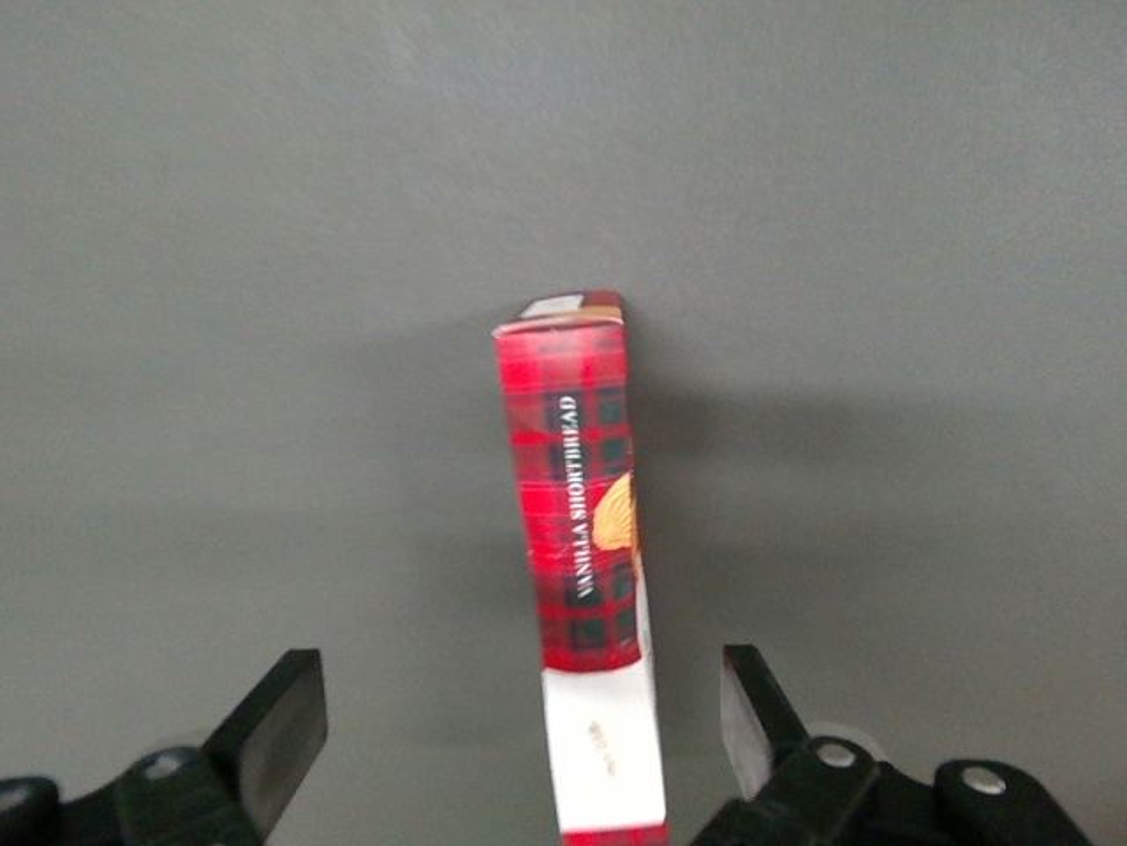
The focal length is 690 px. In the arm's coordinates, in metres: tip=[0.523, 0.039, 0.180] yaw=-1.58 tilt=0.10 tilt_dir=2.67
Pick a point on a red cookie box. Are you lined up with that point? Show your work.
Red cookie box: at (581, 531)
Going straight down, the gripper lands at: (540, 530)
Offset right in the picture ~ 0.014 m
Offset up in the picture ~ 0.000 m
Picture right, in the arm's axes = (cos(yaw), sin(yaw)) = (cos(-1.58), sin(-1.58)) = (-0.009, -1.000)
Picture up, in the arm's axes = (-sin(yaw), cos(yaw)) = (1.000, -0.009)
Move = offset right * picture right + offset up * picture up = 0.014 * (-0.009, -1.000) + 0.000 * (1.000, -0.009) = (0.000, -0.014) m
New position = tip + move = (0.523, 0.039) + (0.000, -0.014) = (0.523, 0.025) m
Length of the move = sqrt(0.000**2 + (-0.014)**2) = 0.014 m
Lined up (within 0.02 m)? 0.014 < 0.02, so yes
